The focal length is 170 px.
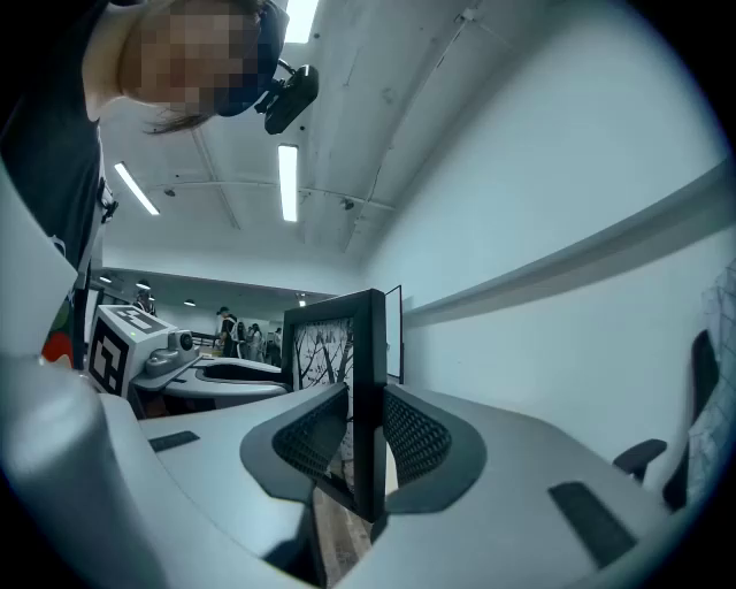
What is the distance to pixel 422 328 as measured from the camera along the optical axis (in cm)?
172.5

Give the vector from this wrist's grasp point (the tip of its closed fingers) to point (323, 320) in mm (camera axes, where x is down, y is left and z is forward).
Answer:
(-35, 25, 14)

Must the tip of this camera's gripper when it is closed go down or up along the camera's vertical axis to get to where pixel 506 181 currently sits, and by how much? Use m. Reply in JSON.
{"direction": "up", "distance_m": 0.734}

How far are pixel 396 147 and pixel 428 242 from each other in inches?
39.87

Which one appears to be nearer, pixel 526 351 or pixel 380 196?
pixel 526 351

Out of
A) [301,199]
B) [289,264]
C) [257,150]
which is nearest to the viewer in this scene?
[257,150]

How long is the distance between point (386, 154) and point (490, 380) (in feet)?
6.84

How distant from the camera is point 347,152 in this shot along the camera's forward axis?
4.825ft

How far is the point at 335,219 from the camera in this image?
247.2 cm

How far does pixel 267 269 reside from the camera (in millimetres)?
2873

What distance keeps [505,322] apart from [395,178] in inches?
71.30

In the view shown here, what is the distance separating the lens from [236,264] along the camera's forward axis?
2.70m

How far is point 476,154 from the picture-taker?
0.93 meters

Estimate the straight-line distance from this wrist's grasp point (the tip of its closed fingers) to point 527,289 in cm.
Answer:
112.4

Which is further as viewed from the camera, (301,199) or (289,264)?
(289,264)

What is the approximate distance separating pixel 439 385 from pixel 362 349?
5.316 feet

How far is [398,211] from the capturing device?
81.59 inches

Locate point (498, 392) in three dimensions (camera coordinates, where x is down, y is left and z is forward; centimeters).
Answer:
(61.2, -82.1, 85.1)

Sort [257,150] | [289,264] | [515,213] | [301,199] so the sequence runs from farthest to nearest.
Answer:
[289,264]
[301,199]
[257,150]
[515,213]

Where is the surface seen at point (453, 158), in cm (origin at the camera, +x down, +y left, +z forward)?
(-117.1, -72.6, 115.1)

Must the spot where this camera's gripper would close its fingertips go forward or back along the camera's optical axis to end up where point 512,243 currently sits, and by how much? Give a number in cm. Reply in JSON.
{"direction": "forward", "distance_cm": 64.8}

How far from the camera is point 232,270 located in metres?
2.68

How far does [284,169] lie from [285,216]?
0.70 m

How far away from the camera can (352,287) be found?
3341 millimetres

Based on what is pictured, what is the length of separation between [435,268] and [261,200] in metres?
2.49

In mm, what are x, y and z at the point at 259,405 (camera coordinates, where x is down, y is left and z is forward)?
(48, 48, 61)

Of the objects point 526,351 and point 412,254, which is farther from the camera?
point 412,254
